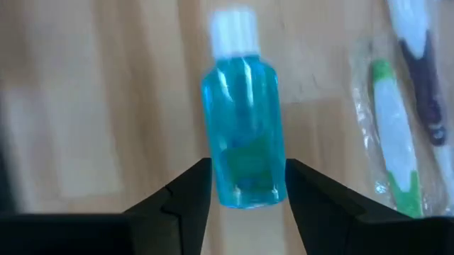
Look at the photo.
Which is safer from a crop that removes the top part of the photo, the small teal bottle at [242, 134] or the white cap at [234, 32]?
the small teal bottle
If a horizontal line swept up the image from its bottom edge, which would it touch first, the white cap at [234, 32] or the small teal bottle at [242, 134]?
the small teal bottle
